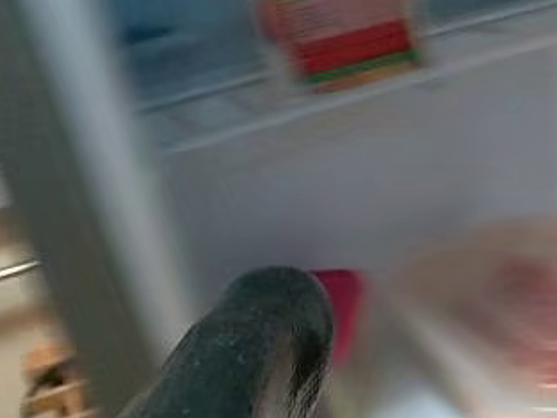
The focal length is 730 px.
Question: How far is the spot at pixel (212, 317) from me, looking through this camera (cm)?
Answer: 8.3 cm

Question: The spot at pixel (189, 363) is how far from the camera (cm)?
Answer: 7.2 cm

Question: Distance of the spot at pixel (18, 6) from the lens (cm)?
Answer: 19.3 cm

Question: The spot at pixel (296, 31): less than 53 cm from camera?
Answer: yes

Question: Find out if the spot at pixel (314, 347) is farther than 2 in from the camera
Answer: yes

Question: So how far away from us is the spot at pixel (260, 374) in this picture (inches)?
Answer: 2.7 in

